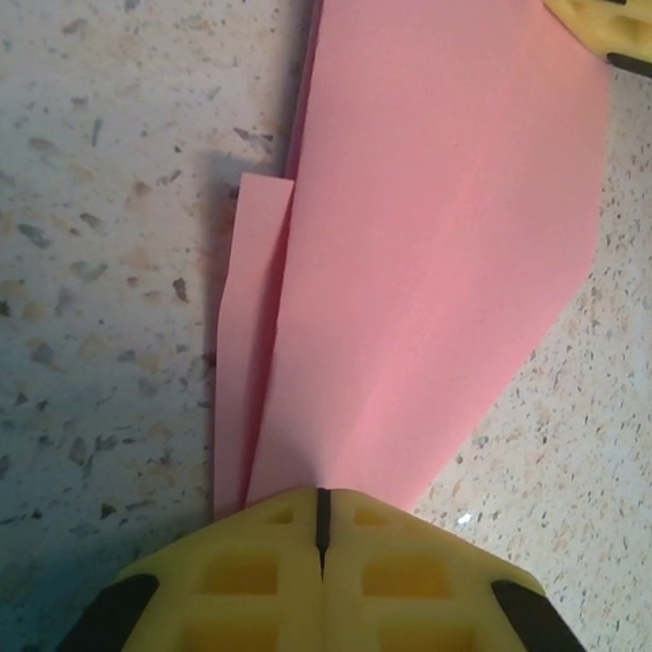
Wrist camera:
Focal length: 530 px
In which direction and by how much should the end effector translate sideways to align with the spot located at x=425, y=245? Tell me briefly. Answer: 0.8 in to the right, approximately.
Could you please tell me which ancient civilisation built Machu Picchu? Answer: The Inca
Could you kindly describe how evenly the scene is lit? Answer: The lighting is uneven, with the lower left noticeably darker than the right side.
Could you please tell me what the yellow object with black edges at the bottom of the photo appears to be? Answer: A robot gripper's fingers
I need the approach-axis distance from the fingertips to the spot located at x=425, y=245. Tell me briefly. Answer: 1.3 in more.
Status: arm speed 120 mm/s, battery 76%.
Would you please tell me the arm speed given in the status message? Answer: 120 mm/s
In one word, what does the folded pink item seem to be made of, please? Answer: Paper
